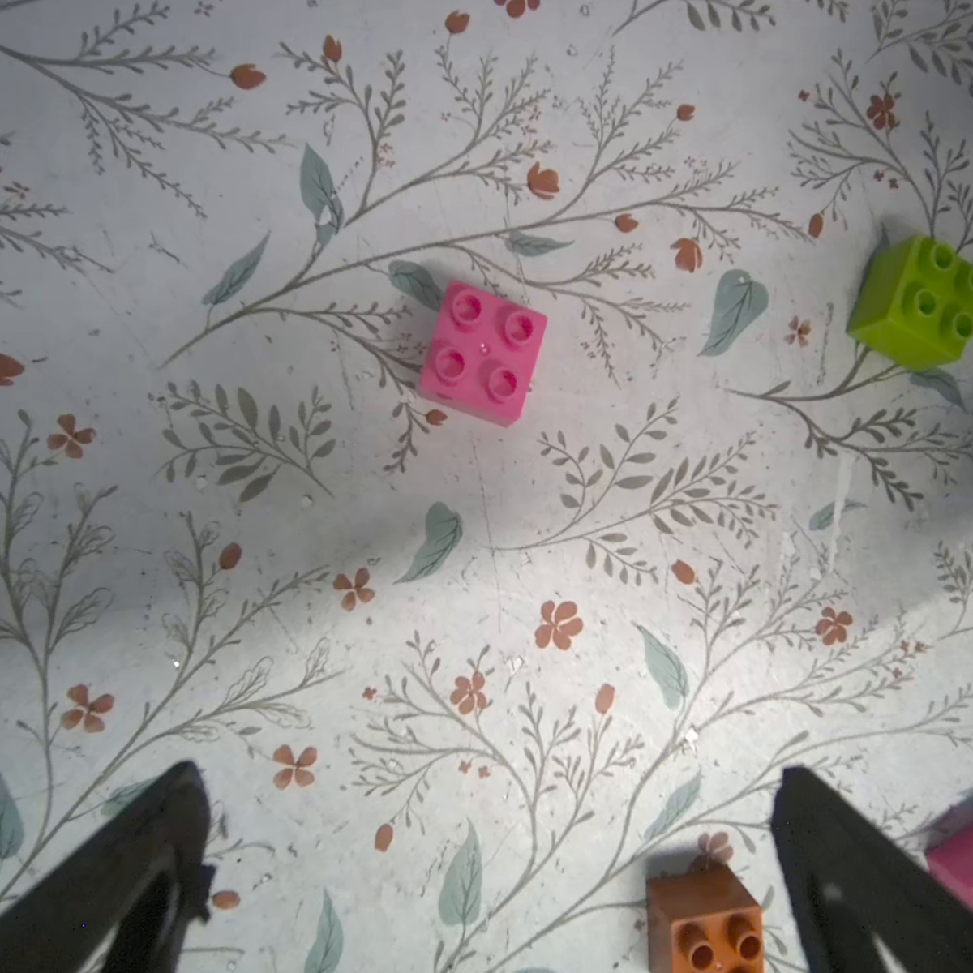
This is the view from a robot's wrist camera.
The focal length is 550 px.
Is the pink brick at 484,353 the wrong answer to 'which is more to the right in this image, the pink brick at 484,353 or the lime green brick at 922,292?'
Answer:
yes
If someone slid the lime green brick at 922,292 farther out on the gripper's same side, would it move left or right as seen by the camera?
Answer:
right
